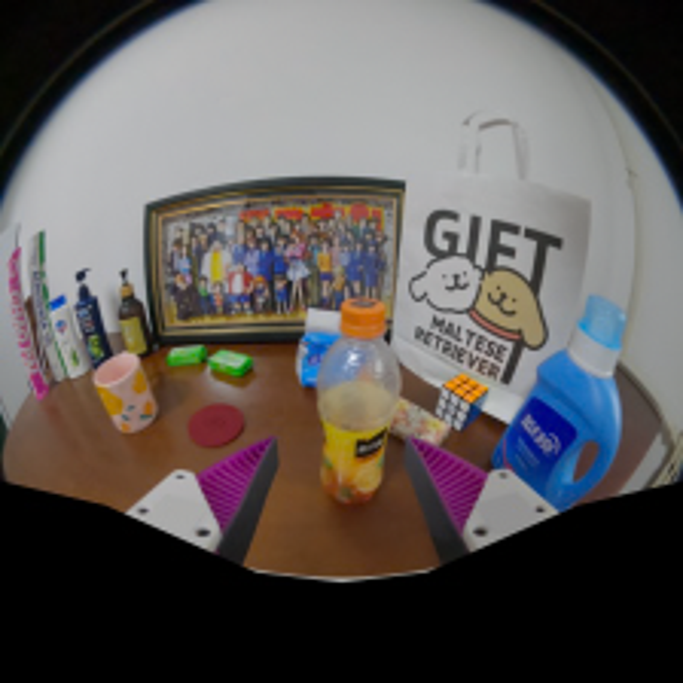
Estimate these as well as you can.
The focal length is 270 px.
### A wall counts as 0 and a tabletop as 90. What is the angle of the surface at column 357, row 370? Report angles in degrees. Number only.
33

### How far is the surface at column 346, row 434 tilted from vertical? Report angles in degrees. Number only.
4

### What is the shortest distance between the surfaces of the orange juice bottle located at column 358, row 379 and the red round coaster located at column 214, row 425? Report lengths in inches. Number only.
5.8

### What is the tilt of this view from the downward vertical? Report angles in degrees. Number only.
63

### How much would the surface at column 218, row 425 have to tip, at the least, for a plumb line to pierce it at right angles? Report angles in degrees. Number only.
1

